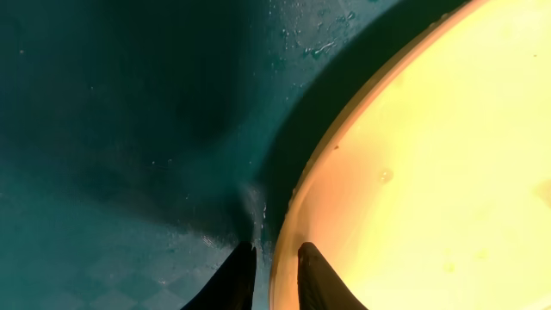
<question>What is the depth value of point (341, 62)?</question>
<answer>Roughly 2.9 in.</answer>
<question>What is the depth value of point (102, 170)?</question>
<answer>Roughly 3.1 in.</answer>
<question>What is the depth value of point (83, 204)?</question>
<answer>Roughly 3.3 in.</answer>
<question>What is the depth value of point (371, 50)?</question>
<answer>Roughly 2.9 in.</answer>
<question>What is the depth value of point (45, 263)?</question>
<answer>Roughly 3.6 in.</answer>
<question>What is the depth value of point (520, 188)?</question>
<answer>Roughly 4.0 in.</answer>
